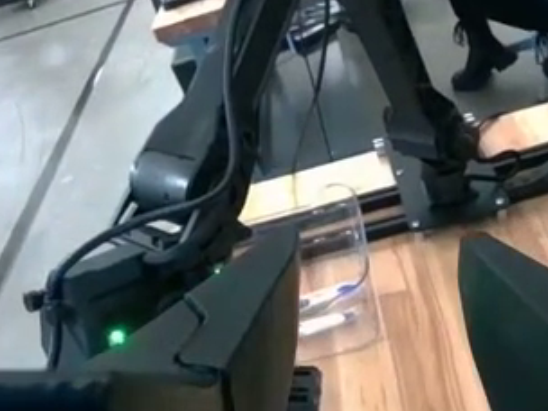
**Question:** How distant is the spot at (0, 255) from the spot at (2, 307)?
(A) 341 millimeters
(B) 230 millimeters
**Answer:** (A) 341 millimeters

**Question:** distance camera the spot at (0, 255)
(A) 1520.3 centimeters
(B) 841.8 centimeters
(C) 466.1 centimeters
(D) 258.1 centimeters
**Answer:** (D) 258.1 centimeters

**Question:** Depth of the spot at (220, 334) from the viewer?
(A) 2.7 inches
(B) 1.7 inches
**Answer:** (A) 2.7 inches

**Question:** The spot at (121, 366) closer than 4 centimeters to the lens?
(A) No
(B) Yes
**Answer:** (A) No

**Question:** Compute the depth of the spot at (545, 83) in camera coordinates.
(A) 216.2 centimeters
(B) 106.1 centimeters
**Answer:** (A) 216.2 centimeters

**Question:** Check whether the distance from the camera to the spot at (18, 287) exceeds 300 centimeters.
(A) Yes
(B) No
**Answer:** (B) No

